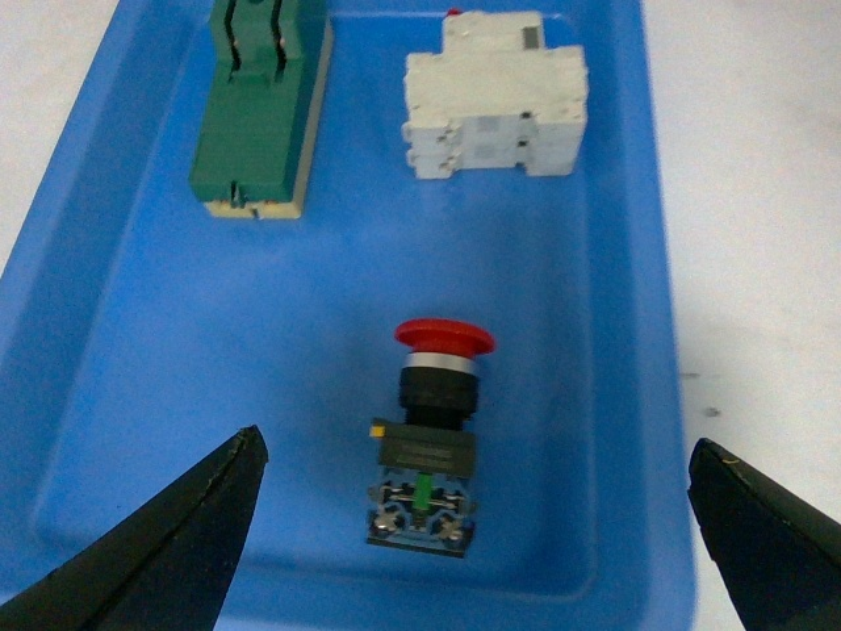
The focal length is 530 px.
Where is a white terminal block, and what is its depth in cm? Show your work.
Location: (492, 100)
Opposite edges: (405, 96), (588, 91)
Size in pixels = √((588 − 405)² + (96 − 91)²) = 183 px
True size ≈ 7.7 cm
Distance from the camera = focal length × true size ÷ size in pixels = 530 × 7.7 ÷ 183 = 22.3 cm
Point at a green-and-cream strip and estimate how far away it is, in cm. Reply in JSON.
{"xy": [258, 113], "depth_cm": 23.4}
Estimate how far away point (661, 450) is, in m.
0.172
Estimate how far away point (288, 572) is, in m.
0.186
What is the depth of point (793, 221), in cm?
23.9
